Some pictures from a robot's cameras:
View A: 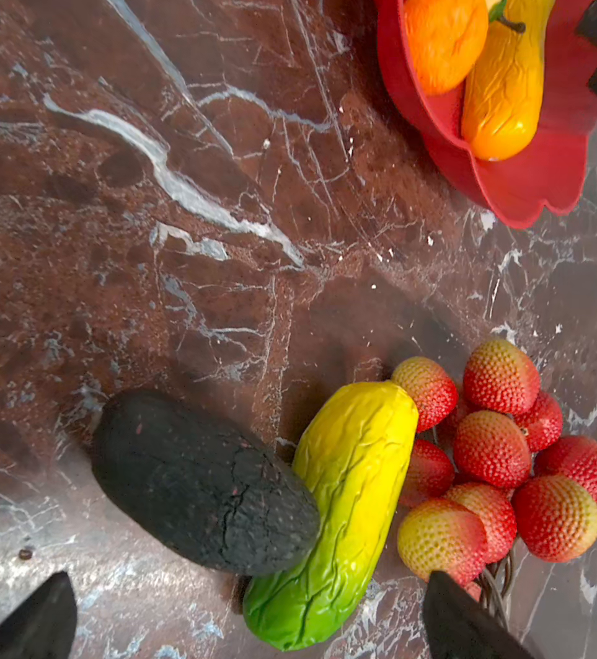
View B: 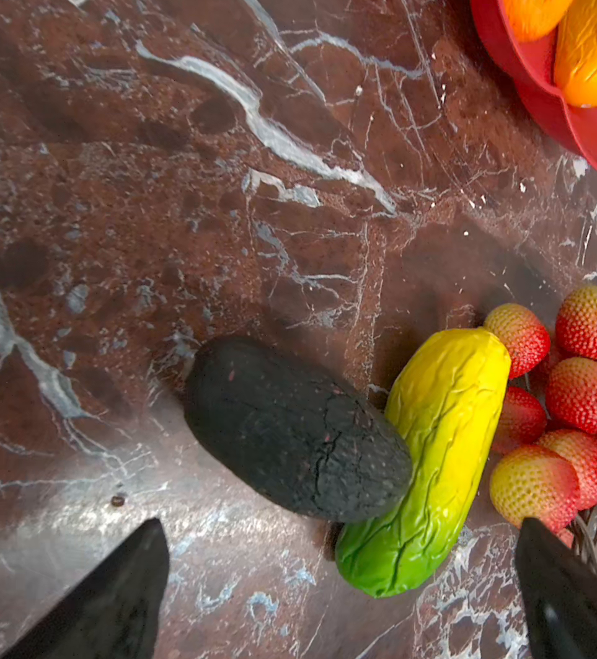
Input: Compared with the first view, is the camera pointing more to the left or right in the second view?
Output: Left.
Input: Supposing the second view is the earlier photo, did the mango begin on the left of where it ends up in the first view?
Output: No.
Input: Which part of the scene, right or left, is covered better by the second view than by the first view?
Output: Left.
